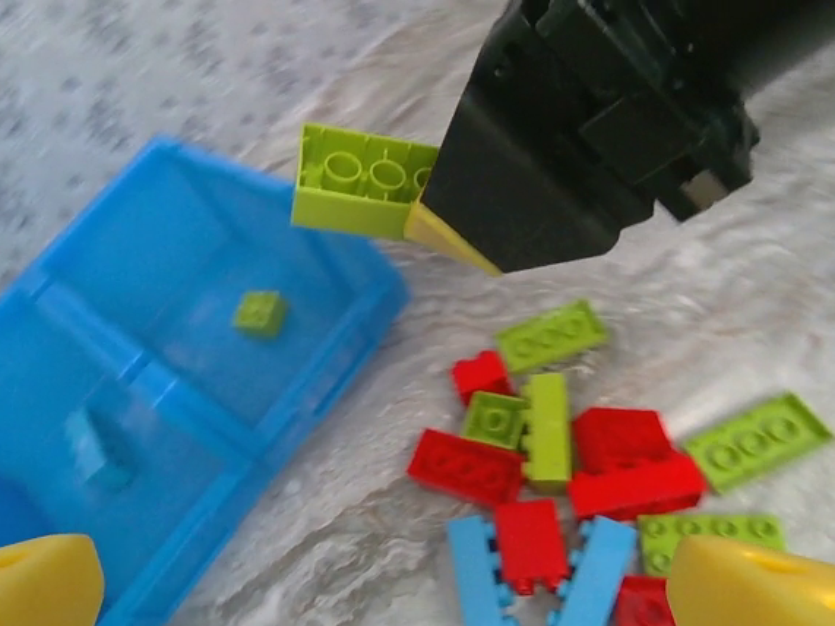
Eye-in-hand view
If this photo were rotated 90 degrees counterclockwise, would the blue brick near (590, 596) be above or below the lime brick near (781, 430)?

below

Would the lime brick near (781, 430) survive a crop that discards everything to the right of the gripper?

no

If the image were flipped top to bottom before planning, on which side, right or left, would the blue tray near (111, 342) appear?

left

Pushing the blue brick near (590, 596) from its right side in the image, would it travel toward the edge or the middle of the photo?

the middle

